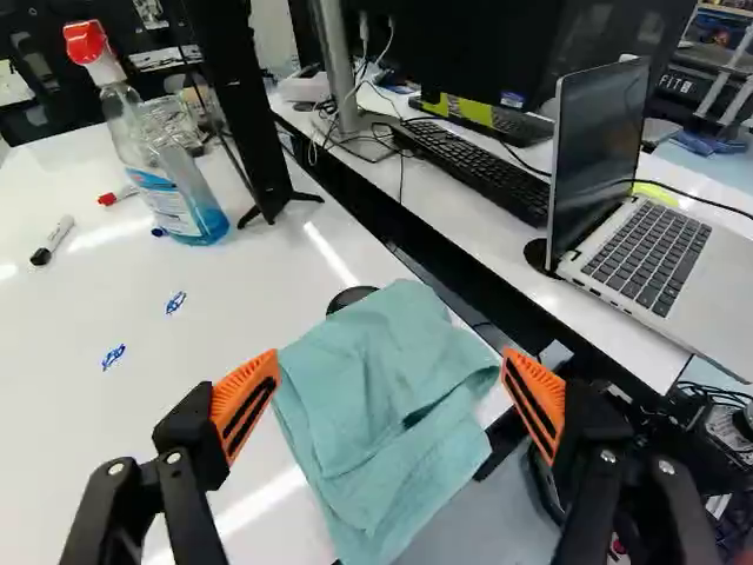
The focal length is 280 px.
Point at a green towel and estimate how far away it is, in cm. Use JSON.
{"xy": [380, 389], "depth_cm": 26.2}
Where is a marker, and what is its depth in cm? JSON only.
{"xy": [64, 228], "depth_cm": 45.1}
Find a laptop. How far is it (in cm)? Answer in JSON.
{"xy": [662, 265], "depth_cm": 37.9}
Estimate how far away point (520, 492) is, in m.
0.86
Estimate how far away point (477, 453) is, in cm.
23.5
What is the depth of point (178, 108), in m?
0.75
